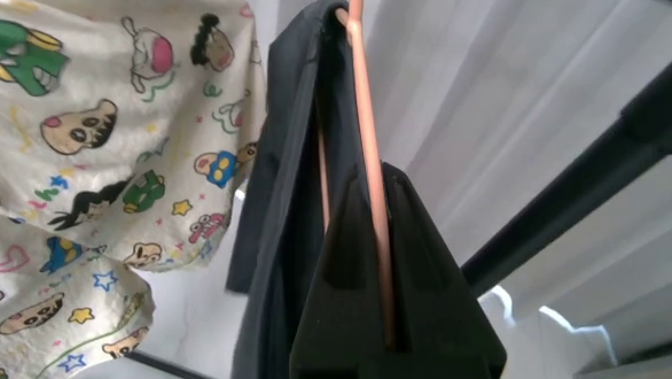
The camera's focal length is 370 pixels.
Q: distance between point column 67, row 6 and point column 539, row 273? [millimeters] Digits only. 1307
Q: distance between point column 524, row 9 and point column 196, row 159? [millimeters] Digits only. 636
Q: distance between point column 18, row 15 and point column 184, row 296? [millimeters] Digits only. 1006
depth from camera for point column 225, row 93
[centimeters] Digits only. 31.9
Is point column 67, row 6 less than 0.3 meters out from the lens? yes
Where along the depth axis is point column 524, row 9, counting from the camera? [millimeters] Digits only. 651
